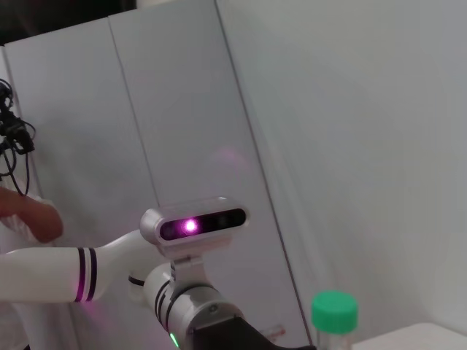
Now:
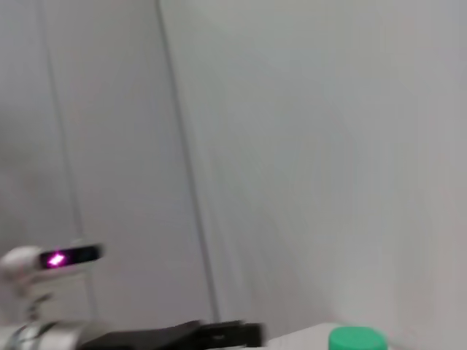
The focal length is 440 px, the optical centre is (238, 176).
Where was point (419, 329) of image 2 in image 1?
out of view
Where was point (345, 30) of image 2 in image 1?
[414, 26]
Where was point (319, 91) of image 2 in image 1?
[391, 88]
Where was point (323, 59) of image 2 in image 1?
[393, 56]
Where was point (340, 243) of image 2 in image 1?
[421, 241]
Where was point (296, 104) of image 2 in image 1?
[367, 103]
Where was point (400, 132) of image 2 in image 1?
out of view
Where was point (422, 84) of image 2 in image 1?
out of view
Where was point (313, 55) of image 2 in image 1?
[382, 53]
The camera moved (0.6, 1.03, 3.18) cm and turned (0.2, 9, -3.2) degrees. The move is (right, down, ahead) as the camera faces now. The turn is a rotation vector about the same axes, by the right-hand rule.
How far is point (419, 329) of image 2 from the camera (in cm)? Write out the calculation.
In image 1: out of view, so can't triangulate
Depth ≈ 65.1 cm
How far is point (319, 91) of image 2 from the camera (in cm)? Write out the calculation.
In image 1: (391, 88)
Lens distortion: small
Without the rotation = (391, 88) rotated by (-0.2, -9, 3.2) degrees = (321, 100)
Shift in y = 100 − 91 = 9 px, too small to triangulate
Depth ≈ 77.4 cm
